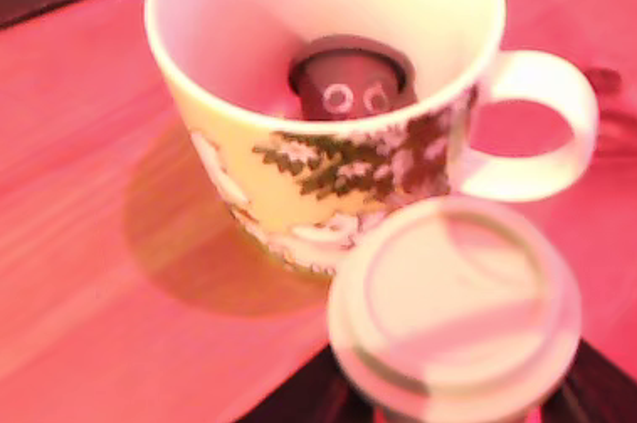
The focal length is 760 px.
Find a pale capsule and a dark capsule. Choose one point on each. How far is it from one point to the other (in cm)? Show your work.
Pale capsule: at (454, 306), depth ≈ 10.8 cm
Dark capsule: at (352, 79), depth ≈ 22.1 cm
Difference across the image ≈ 5.2 cm
Depth difference = 22.1 - 10.8 = 11.3 cm
Straight-line distance = sqrt(difference across the image^2 + depth difference^2) = sqrt(5.2^2 + 11.3^2) = 12.4 cm
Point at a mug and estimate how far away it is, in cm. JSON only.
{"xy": [325, 32], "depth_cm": 23.1}
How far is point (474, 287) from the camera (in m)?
0.110
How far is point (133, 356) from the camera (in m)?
0.205
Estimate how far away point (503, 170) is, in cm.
21.6
